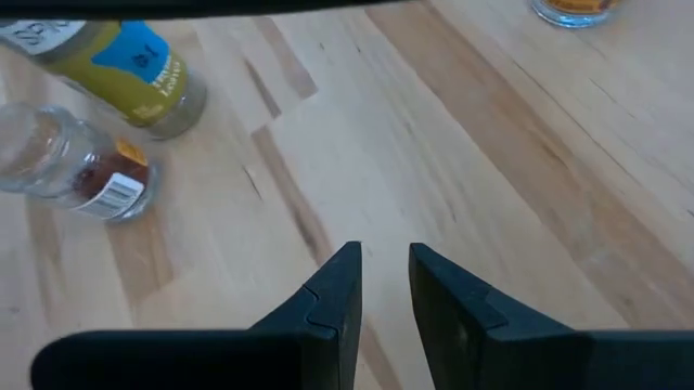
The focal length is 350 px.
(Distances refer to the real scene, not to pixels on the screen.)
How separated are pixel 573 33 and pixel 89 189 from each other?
0.755 ft

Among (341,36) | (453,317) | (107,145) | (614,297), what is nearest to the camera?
(453,317)

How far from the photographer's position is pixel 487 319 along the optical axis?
61 mm

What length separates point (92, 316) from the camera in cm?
16.9

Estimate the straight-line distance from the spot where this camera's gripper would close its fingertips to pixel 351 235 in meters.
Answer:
0.047

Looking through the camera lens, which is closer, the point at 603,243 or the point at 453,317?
the point at 453,317

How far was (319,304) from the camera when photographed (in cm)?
6.6

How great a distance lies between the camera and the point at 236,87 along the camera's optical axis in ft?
0.638

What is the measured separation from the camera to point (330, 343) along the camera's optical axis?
0.171 feet

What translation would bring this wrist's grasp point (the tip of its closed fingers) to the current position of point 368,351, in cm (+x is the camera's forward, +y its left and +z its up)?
(2.9, 0.5, -4.3)

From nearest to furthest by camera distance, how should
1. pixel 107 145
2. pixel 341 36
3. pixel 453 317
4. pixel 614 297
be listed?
pixel 453 317, pixel 614 297, pixel 107 145, pixel 341 36

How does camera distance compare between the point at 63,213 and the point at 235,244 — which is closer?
the point at 235,244

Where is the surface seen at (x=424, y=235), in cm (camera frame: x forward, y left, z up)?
(14.8, -3.0, -1.6)

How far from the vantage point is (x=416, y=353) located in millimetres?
135

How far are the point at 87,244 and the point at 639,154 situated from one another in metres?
0.262

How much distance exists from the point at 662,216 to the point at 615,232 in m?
0.018

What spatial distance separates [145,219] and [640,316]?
219mm

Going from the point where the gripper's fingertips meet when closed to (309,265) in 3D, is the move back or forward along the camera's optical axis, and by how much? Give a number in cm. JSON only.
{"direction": "forward", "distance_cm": 4.5}

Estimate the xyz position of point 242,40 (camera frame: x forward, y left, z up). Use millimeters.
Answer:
(205, 65, 92)

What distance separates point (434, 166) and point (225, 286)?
4.29 inches

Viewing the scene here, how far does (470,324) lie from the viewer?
63 mm

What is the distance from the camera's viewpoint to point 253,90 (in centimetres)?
19.1

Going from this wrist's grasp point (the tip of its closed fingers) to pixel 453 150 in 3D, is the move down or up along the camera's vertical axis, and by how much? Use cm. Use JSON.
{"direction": "up", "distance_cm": 4.0}

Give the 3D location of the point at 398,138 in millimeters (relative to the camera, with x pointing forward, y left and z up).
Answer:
(164, -21, 28)

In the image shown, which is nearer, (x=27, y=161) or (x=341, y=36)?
(x=27, y=161)

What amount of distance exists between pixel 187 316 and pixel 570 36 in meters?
0.219

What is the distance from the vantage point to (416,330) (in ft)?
0.450
